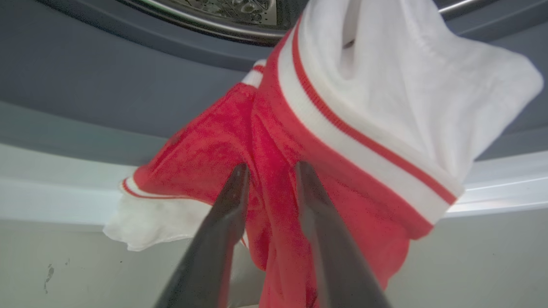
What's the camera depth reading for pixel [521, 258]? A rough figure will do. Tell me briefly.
The scene depth at pixel [521, 258] is 457 mm.
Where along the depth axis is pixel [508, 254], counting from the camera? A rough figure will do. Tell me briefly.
The distance from the camera to pixel [508, 254] is 458 mm.
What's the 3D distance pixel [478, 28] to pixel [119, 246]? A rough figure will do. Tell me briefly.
The 3D distance between pixel [478, 28] and pixel [119, 246] comes to 515 mm.
